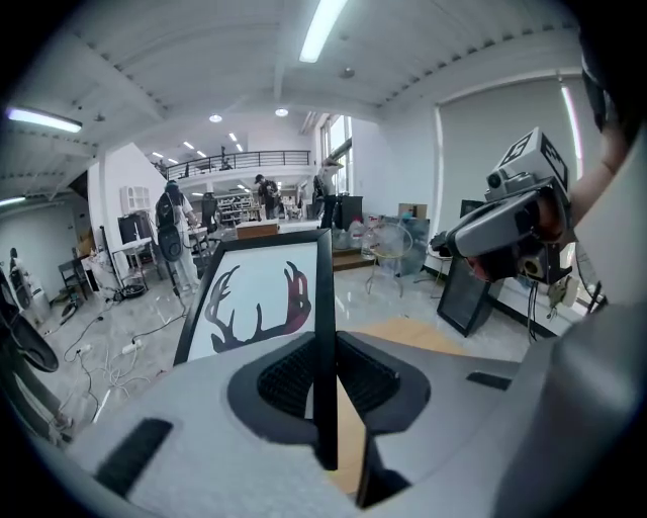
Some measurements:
Determine whether the point at x=363, y=259 is positioned at a distance of less than 1.3 m from the camera.
a) No b) Yes
a
What's the extra depth of the point at x=341, y=197 beyond the point at x=394, y=311?
a) 1.61 m b) 1.12 m
a
Given the point at x=369, y=222 and the point at x=365, y=197, return the one closer to the camera.
a) the point at x=365, y=197 b) the point at x=369, y=222
b
As seen in the photo, which lies farther from the camera: the point at x=384, y=193 or the point at x=344, y=139?
a) the point at x=384, y=193 b) the point at x=344, y=139
b
Judging from the image, how far is the point at x=344, y=139 from the point at x=365, y=197?
a) 6.01 m b) 2.71 m c) 4.04 m d) 1.82 m
b
